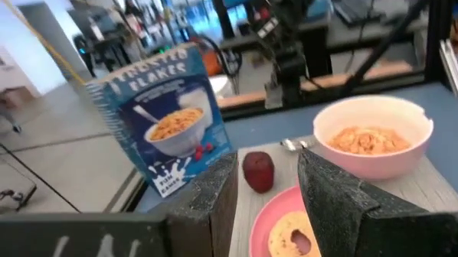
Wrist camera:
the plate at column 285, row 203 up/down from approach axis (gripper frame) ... Down by 211 millimetres.
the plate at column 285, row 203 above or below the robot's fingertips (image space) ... Below.
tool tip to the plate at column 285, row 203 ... 324 millimetres.
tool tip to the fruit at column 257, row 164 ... 326 millimetres.
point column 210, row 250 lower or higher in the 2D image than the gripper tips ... Lower.
